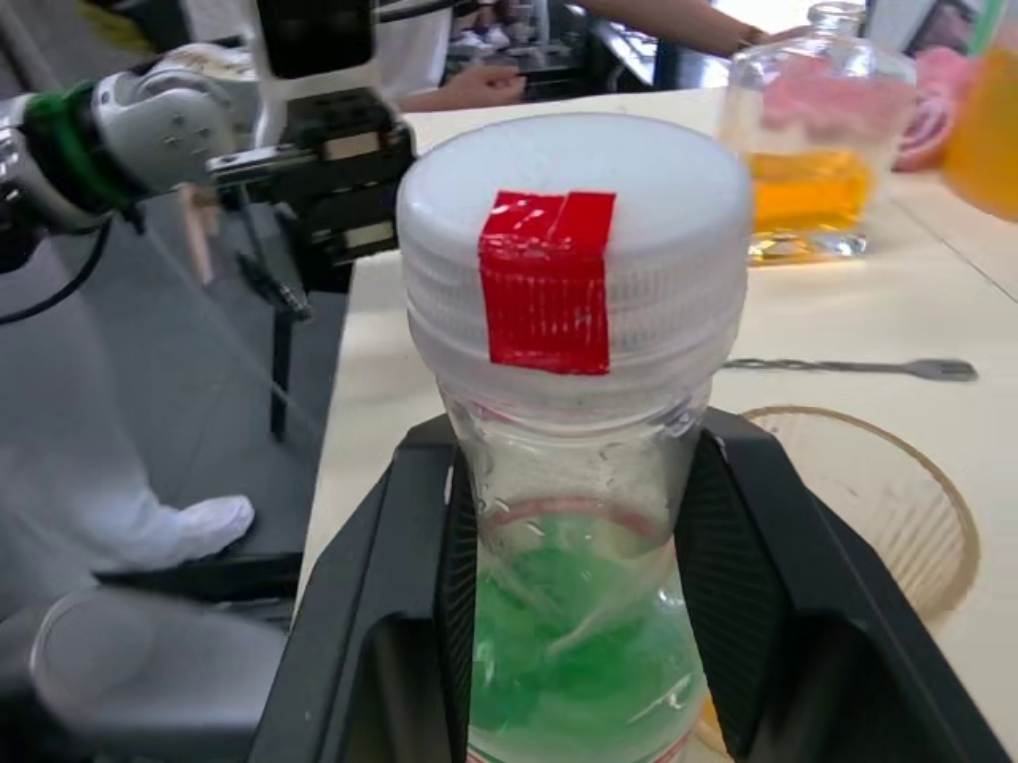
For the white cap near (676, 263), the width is 35 millimeters.
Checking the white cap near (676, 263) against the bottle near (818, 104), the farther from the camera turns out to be the bottle.
